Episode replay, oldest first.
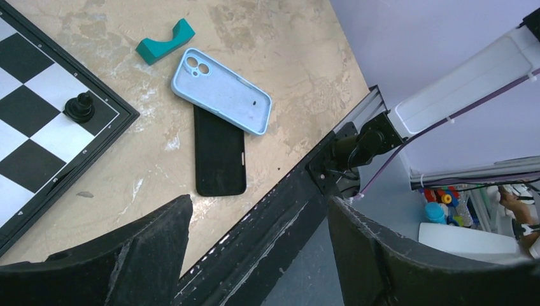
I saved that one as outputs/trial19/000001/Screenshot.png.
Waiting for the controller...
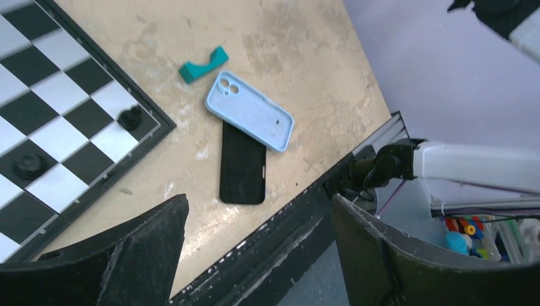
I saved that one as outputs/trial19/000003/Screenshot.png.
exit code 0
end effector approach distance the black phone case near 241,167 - 18.9 cm
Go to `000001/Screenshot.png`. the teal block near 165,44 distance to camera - 34.0 cm
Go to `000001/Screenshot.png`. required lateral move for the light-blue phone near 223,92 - Left
